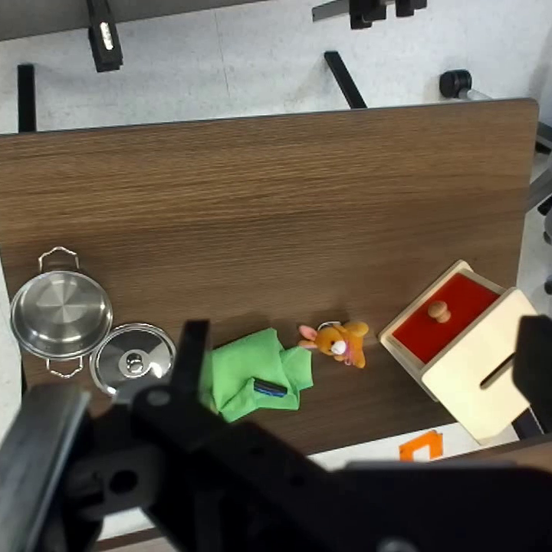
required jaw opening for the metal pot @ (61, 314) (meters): 0.099
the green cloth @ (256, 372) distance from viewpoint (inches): 26.0
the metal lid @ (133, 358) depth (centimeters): 64.5
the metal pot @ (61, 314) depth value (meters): 0.608
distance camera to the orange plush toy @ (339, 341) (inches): 26.7
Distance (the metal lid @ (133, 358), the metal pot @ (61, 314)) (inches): 3.7
